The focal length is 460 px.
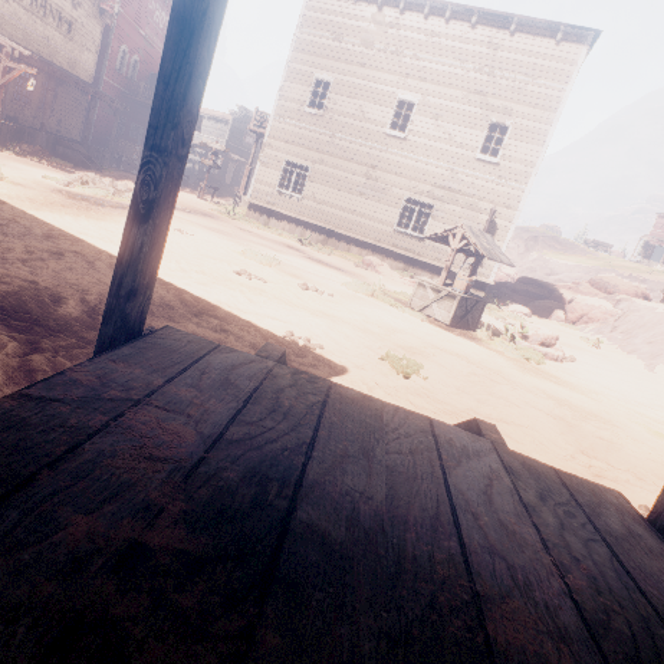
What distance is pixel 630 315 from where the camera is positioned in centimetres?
2060

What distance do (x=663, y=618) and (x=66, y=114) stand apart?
29858mm

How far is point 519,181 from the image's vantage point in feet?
62.0

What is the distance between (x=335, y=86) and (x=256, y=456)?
22.1m

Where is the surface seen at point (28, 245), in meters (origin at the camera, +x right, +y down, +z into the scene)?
(-3.89, -1.12, 5.64)

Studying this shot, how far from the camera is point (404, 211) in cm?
2042

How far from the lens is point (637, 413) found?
8.86m

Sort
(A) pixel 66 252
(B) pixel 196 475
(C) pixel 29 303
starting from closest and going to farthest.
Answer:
(B) pixel 196 475
(C) pixel 29 303
(A) pixel 66 252

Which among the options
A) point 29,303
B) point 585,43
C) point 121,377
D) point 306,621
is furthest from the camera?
point 585,43

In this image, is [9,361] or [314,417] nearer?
[314,417]

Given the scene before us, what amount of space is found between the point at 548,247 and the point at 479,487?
65956 millimetres

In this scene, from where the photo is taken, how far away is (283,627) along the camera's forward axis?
80cm

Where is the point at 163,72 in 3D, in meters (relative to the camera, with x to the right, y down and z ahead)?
(-0.59, -0.91, 1.53)

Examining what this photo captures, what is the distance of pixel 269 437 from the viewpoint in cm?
136

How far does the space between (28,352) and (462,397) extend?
4.57m

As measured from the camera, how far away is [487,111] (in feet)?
61.5

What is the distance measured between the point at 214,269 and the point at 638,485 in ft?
21.8

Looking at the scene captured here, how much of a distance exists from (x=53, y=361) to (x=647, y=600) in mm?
3032

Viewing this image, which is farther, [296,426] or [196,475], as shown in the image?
[296,426]

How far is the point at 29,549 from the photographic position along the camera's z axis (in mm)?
768

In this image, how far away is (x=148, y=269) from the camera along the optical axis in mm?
1738

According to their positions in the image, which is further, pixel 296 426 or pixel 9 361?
pixel 9 361

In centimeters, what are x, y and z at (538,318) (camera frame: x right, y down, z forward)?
(961, -70, 2202)
